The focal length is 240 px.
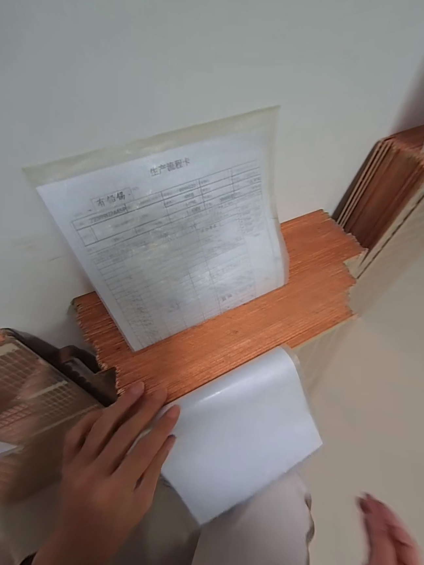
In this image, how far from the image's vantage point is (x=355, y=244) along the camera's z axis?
0.37 metres

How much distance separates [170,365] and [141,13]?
0.54 meters

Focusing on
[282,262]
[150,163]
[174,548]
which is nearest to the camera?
[150,163]

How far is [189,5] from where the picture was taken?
418 millimetres

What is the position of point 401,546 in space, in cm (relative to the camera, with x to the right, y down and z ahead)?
(22.8, 31.8, 28.8)

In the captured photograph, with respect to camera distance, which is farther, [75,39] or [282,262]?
[75,39]

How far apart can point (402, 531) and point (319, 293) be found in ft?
1.00

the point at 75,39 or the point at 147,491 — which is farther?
the point at 75,39

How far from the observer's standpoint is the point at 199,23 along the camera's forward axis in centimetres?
43.9

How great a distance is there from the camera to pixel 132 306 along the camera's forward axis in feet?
0.82

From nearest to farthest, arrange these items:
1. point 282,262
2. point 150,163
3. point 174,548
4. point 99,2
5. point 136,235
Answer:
point 150,163 < point 136,235 < point 282,262 < point 99,2 < point 174,548

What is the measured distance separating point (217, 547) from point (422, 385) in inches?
58.90

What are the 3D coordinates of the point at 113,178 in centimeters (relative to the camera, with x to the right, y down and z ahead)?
(-8.1, -8.5, 19.6)

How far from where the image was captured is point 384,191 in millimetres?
358

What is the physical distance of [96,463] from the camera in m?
0.21

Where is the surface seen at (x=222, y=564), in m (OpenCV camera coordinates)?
(0.014, 0.376, 0.320)

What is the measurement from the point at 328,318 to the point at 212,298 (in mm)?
157

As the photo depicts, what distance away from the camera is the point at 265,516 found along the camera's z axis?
32.7cm

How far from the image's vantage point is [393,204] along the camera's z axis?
1.166 feet

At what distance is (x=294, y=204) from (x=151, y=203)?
0.58 m

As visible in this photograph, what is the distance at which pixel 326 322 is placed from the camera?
31.2 cm

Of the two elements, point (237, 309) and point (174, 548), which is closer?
point (237, 309)

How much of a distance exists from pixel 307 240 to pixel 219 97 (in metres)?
0.40
